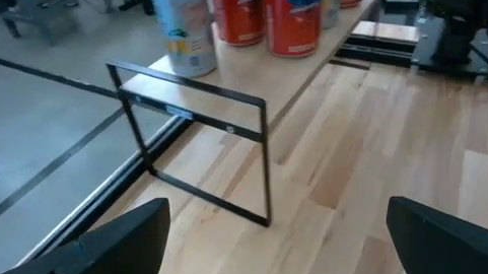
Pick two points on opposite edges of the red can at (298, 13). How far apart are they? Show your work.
Real span ~ 6.1 cm
Endpoints: (266, 13), (321, 13)
Span in the image = 321 - 266 = 55 px
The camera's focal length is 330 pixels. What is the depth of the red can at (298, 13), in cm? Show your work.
Depth = focal length * real span / span in the image = 330 * 6.1 / 55 = 36.6 cm
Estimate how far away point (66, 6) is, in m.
3.34
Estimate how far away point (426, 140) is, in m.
0.49
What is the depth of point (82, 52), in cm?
286.2
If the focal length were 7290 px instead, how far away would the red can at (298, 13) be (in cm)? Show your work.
Depth = focal length * real span / span in the image = 7290 * 6.1 / 55 = 808.5 cm
